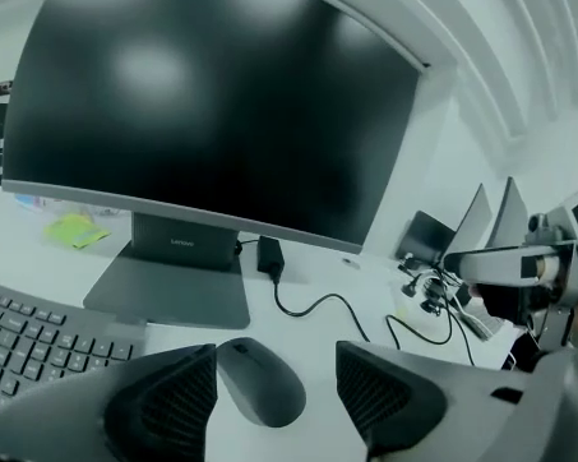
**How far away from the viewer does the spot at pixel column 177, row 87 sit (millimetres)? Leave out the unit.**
155

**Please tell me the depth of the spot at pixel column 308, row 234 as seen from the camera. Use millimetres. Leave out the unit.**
260

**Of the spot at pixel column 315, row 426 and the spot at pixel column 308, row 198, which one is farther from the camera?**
spot at pixel column 308, row 198

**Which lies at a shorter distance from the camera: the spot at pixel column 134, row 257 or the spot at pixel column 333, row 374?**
spot at pixel column 333, row 374

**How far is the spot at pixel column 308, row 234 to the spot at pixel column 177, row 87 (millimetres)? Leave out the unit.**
228

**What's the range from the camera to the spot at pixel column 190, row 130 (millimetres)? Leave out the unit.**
175

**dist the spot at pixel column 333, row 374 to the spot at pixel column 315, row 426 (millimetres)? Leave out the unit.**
74

